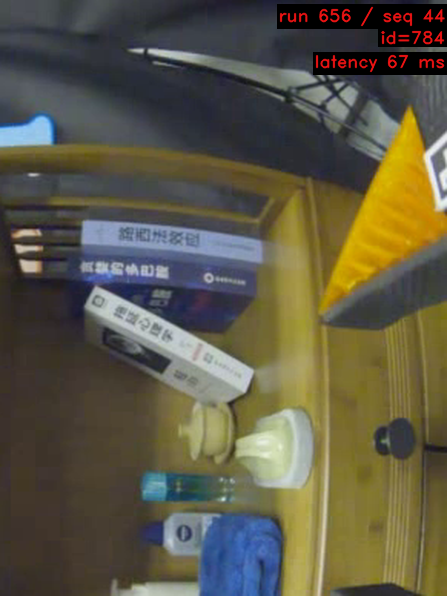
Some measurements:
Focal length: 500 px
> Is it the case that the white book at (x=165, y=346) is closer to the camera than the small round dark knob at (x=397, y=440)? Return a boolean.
False
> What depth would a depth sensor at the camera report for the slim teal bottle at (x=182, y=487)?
Approx. 640 mm.
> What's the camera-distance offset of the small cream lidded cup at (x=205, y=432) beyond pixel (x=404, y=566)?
Approx. 250 mm.
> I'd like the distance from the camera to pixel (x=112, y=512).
Approx. 685 mm.
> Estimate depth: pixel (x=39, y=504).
Approx. 660 mm.
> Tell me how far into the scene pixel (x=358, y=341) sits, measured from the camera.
Approx. 472 mm.
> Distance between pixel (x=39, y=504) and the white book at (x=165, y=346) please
Approx. 339 mm.
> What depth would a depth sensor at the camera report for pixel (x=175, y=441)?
Approx. 749 mm.
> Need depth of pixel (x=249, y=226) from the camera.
Approx. 635 mm.
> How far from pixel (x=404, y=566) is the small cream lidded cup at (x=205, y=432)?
Approx. 351 mm.
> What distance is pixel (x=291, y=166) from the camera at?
Approx. 1120 mm.
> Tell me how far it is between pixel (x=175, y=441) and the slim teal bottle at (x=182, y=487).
Approx. 116 mm.
